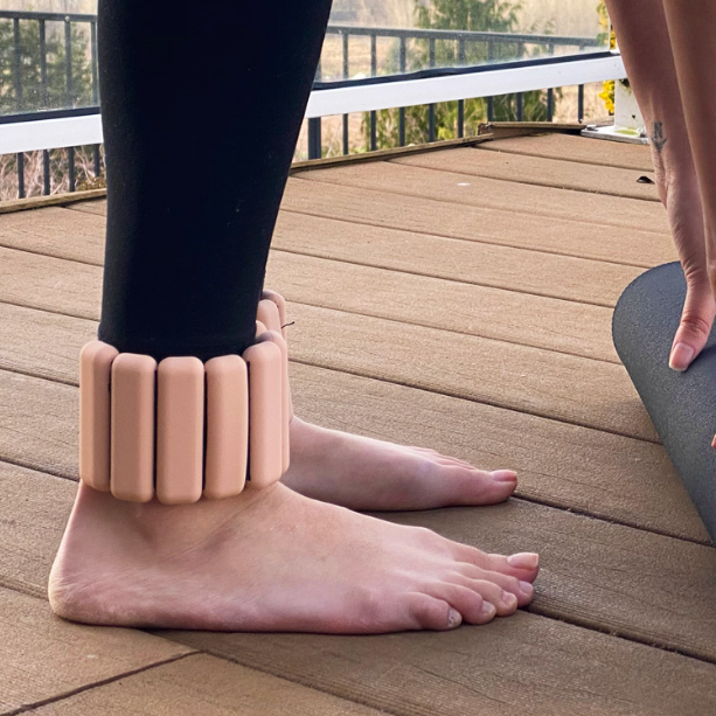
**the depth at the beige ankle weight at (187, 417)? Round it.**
The beige ankle weight at (187, 417) sits about 104 cm away.

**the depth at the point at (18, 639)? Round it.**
The point at (18, 639) sits about 105 cm away.

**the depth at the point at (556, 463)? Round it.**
The point at (556, 463) sits about 124 cm away.

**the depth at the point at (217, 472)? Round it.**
The point at (217, 472) sits about 106 cm away.

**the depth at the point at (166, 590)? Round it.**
The point at (166, 590) sits about 106 cm away.

